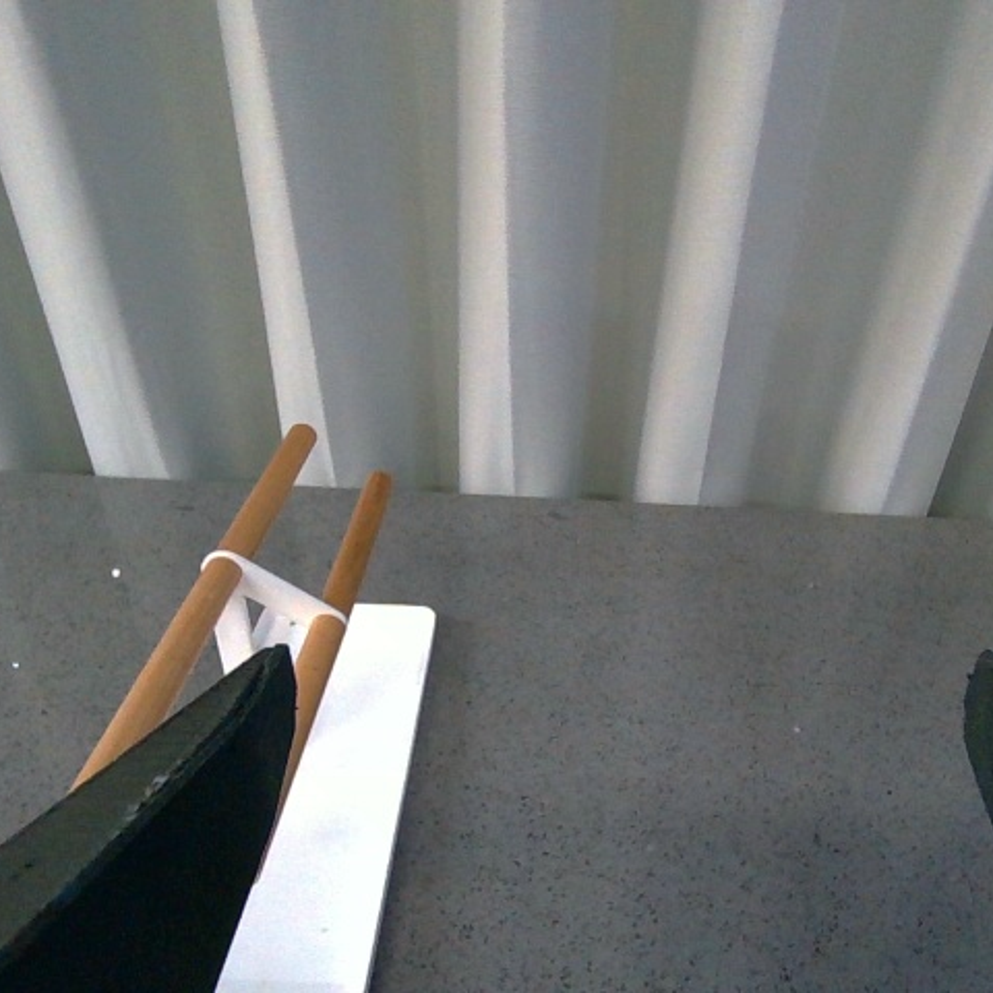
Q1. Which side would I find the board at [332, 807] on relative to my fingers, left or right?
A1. left

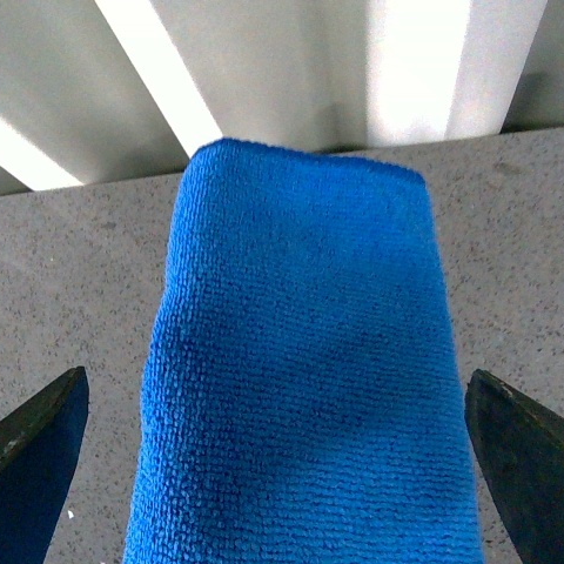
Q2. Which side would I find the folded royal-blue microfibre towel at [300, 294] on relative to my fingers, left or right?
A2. right

